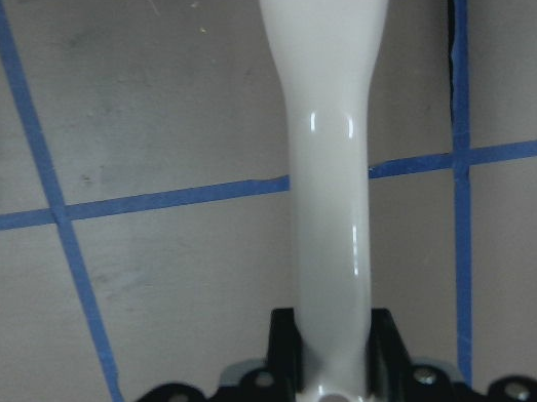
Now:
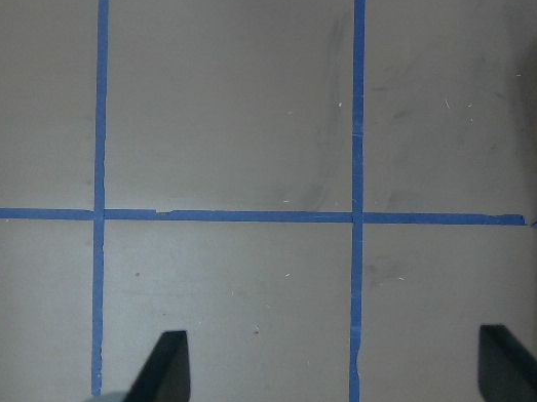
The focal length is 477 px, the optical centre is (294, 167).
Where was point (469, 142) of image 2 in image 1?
[204, 69]
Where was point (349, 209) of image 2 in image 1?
[44, 204]
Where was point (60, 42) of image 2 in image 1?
out of view
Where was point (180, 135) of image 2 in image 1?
out of view
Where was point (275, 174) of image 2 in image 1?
out of view
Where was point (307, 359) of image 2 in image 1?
[54, 397]
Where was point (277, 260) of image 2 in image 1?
out of view
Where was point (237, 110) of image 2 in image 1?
out of view
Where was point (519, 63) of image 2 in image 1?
out of view
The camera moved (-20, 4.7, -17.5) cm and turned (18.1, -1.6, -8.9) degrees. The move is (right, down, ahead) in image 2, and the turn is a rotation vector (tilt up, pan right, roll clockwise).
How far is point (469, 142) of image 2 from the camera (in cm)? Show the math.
In image 1: (204, 69)
Lens distortion: small
With the camera's turn undone = (204, 69) rotated by (-18.1, 1.6, 8.9) degrees = (224, 209)
Disparity in x = 224 - 469 = -245 px
Pixels from centre = 224 - 294 = -70 px
Depth = (focal length × move right - pixels from centre × move ahead) / disparity = (477 × (-20) - (-70) × (-17.5)) / (-245) = (-9540 - 1225) / (-245) = -10765 / (-245) = 43.9 cm
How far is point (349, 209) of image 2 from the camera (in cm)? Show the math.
In image 1: (44, 204)
Lens distortion: small
With the camera's turn undone = (44, 204) rotated by (-18.1, 1.6, 8.9) degrees = (30, 321)
Disparity in x = 30 - 349 = -319 px
Pixels from centre = 30 - 294 = -264 px
Depth = (focal length × move right - pixels from centre × move ahead) / disparity = (477 × (-20) - (-264) × (-17.5)) / (-319) = (-9540 - 4620) / (-319) = -14160 / (-319) = 44.4 cm
